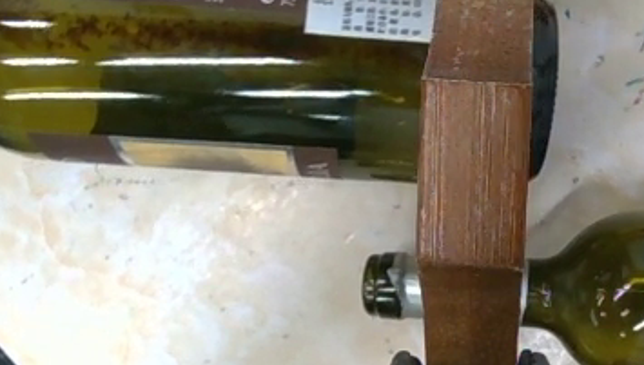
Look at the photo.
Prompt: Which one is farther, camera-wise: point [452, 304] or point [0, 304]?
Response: I think point [0, 304].

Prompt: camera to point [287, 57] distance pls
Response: The camera is 26 cm from point [287, 57].

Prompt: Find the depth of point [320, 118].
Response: 26 cm from the camera.

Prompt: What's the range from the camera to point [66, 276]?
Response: It's 40 cm away.

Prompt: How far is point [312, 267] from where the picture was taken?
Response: About 38 cm from the camera.

